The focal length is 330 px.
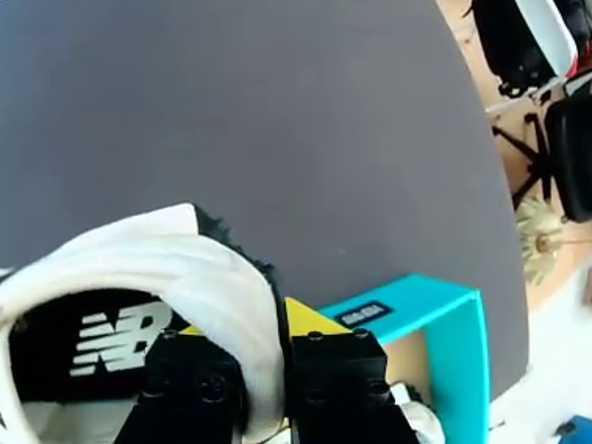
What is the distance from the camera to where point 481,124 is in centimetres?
47.0

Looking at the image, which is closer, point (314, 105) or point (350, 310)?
point (350, 310)

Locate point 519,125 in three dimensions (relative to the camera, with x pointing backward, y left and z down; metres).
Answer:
(-1.423, -1.212, -0.456)

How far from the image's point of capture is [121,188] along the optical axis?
0.37 metres

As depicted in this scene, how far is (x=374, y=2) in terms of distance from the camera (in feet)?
1.43

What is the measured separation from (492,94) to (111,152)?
1701mm

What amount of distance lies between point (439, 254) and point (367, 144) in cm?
19.1

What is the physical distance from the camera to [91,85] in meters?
0.36

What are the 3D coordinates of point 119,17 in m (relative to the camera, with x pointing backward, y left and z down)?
(-0.362, 0.256, -0.291)

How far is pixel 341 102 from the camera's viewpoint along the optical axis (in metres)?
0.42

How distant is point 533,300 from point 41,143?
2.06 meters

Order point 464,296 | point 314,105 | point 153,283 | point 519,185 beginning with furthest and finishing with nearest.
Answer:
point 519,185 > point 314,105 > point 464,296 > point 153,283

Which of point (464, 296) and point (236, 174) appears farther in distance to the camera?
point (236, 174)

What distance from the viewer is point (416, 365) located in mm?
439

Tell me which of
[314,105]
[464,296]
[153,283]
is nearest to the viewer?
[153,283]

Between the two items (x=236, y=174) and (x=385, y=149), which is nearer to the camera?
(x=236, y=174)

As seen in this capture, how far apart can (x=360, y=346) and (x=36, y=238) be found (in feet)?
1.46

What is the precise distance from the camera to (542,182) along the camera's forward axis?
1.30m

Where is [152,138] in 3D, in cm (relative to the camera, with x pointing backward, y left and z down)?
(-37.7, 18.0, -10.2)

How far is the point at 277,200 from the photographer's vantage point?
40.6 cm

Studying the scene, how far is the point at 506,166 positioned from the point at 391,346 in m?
1.35

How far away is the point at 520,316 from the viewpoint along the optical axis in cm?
49.1

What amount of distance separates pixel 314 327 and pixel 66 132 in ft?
1.40
